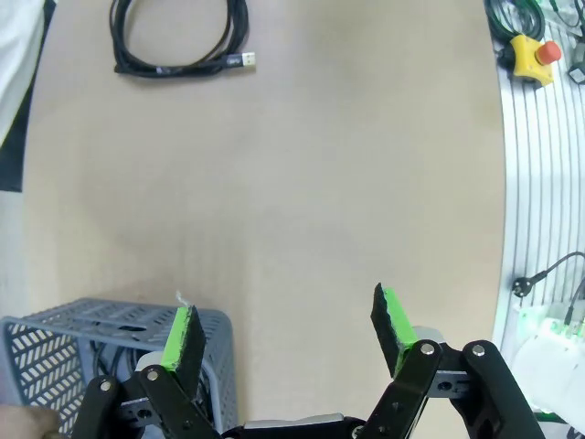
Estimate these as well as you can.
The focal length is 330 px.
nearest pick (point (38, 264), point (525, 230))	Point (38, 264)
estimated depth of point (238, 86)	325mm
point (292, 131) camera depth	328mm
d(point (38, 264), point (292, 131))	353mm
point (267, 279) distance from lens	334mm
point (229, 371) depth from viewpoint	302mm
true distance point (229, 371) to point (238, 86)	291mm
